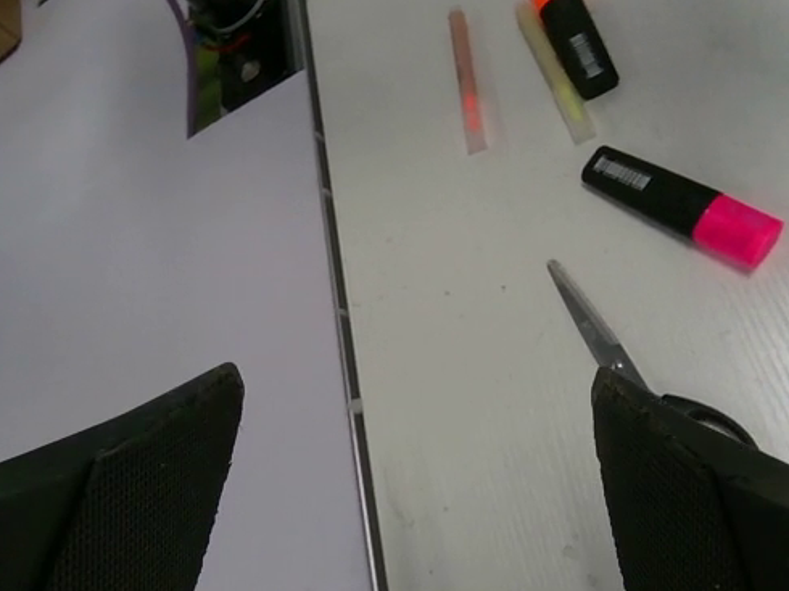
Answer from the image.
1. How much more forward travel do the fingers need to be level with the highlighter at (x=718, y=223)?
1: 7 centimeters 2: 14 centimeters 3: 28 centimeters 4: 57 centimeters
2
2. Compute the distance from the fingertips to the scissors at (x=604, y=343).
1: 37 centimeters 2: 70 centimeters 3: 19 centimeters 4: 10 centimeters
3
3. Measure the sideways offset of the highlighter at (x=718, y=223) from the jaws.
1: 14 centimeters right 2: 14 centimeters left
1
